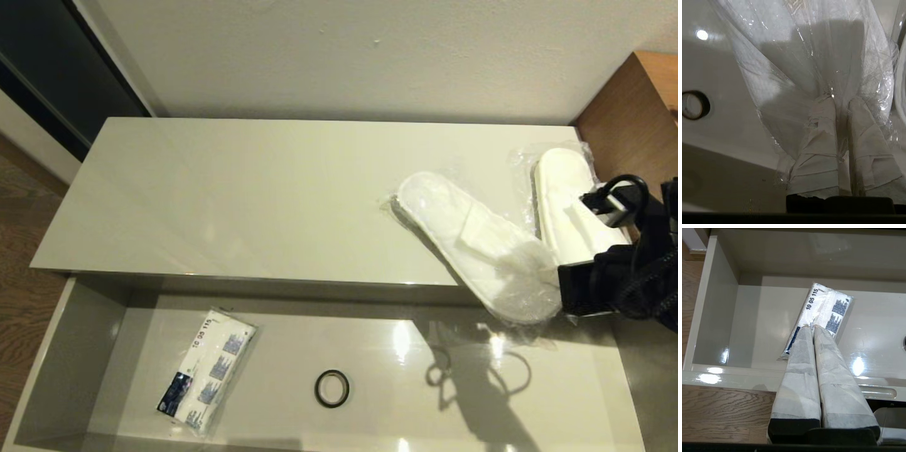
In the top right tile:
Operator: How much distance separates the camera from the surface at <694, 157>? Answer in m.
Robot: 0.445 m
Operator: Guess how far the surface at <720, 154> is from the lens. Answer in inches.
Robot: 17.7 in
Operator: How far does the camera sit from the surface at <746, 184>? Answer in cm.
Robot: 39.5 cm
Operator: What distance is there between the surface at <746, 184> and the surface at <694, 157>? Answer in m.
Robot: 0.133 m
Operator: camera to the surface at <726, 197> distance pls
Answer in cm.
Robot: 37.7 cm
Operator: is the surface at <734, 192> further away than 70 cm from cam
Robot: nope
